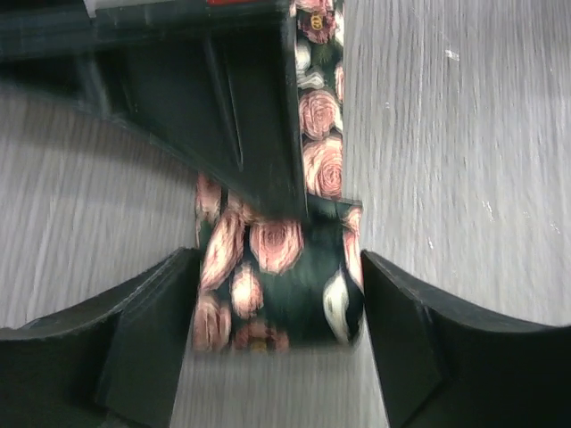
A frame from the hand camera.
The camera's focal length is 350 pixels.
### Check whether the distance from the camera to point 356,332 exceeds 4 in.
yes

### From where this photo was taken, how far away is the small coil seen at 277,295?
about 5.4 in

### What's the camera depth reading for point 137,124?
about 4.6 in

